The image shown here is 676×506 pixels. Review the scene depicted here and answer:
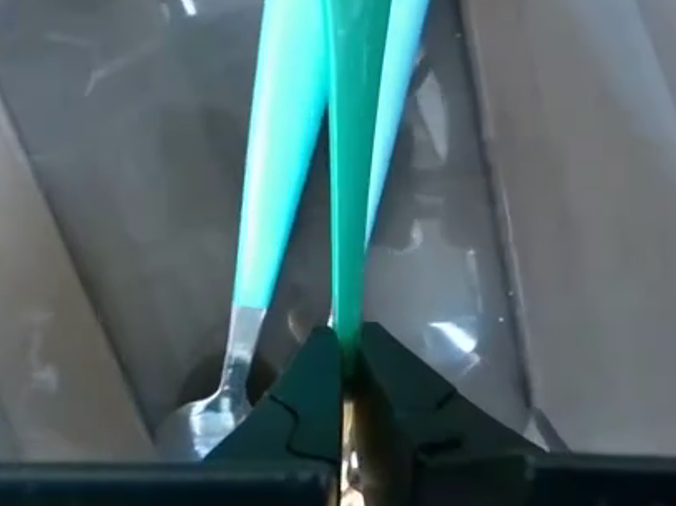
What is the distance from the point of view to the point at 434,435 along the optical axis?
64 millimetres

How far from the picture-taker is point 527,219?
0.491ft

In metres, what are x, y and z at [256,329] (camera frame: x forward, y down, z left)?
(0.143, 0.020, 0.022)

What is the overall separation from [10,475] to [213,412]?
0.450 ft

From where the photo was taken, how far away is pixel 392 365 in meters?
0.085

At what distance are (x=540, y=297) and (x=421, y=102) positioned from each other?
2.57 inches

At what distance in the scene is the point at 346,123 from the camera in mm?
94

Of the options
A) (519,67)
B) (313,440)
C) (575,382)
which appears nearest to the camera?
(313,440)

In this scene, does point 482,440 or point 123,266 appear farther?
point 123,266

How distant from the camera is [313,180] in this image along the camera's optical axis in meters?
0.140

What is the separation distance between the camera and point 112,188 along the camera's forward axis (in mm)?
145

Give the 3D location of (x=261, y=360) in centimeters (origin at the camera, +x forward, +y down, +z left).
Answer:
(15.7, 3.2, 2.3)

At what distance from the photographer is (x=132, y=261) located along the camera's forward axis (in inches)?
6.00

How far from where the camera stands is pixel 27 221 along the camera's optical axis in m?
0.148

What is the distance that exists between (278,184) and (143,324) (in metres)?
0.068

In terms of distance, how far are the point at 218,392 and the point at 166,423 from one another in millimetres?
24

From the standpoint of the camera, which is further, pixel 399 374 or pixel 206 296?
pixel 206 296

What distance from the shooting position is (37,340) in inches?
6.34

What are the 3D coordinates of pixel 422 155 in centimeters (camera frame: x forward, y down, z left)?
(14.3, -2.6, -2.2)

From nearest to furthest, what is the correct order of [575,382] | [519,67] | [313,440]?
1. [313,440]
2. [519,67]
3. [575,382]

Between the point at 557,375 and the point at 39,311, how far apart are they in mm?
158

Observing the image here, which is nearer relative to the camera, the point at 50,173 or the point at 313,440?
the point at 313,440

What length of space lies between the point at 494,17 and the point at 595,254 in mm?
69
